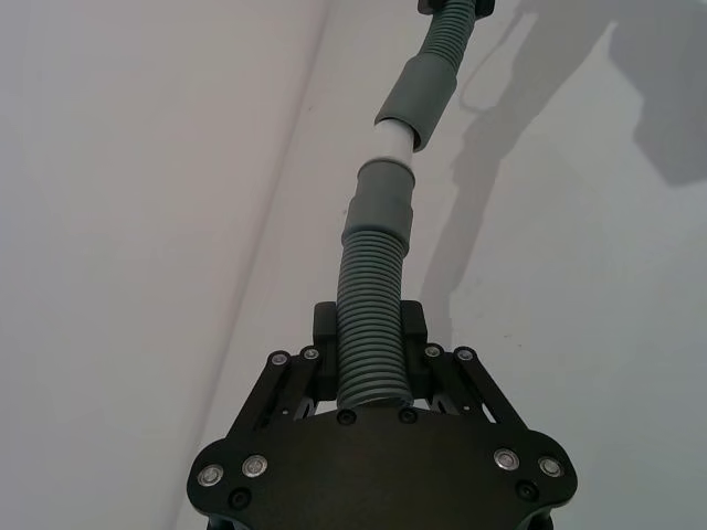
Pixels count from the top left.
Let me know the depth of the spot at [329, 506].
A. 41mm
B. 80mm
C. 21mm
B.

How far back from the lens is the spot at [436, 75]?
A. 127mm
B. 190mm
B.

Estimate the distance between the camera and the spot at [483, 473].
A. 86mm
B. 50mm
A.

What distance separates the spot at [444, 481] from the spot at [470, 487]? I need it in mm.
5mm

